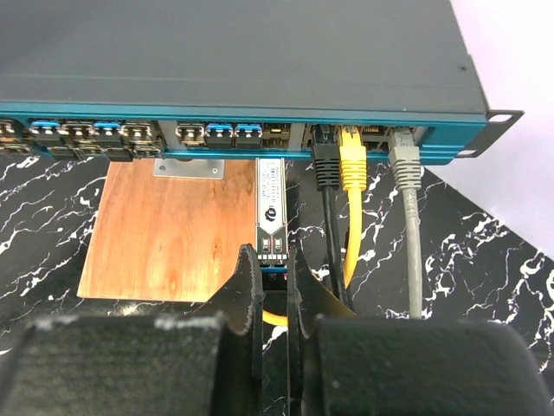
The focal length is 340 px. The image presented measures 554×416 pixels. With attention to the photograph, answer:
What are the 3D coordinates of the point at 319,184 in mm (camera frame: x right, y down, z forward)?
(19, -14, 168)

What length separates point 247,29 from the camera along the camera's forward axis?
185 mm

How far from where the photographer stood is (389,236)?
0.496 m

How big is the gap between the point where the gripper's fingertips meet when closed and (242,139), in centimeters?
6.2

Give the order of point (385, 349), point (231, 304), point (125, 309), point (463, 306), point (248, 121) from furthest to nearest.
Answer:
point (463, 306), point (125, 309), point (248, 121), point (231, 304), point (385, 349)

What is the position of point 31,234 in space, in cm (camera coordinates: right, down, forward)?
(-33.2, 3.0, 44.8)

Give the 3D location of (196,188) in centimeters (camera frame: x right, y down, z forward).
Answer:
(-11.9, -3.3, 48.3)

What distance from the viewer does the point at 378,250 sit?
1.598ft

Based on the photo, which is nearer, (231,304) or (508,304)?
(231,304)

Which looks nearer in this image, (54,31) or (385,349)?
(385,349)

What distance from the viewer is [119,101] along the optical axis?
0.528ft

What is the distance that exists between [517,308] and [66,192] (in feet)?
2.156

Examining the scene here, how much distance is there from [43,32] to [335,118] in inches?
6.25

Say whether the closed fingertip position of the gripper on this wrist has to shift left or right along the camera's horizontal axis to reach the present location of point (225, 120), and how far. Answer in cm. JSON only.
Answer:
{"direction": "left", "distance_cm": 2.5}

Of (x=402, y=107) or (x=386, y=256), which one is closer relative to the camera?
(x=402, y=107)

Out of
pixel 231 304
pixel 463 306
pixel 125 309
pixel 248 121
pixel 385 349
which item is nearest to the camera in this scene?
pixel 385 349

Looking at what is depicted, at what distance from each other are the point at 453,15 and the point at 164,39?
168 mm

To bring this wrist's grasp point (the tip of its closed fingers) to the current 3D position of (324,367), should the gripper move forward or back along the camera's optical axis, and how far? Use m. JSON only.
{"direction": "back", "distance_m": 0.102}

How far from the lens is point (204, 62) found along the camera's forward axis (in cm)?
17.3

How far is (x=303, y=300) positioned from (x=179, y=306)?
38.1 cm

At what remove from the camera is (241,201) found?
1.585 feet

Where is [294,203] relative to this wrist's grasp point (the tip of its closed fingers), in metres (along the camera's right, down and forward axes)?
(0.023, -0.032, 0.354)

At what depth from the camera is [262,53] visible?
0.178m

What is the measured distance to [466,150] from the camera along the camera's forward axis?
0.660 feet

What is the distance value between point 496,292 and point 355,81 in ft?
1.461

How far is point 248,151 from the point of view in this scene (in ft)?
0.638

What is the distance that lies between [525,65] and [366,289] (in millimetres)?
316
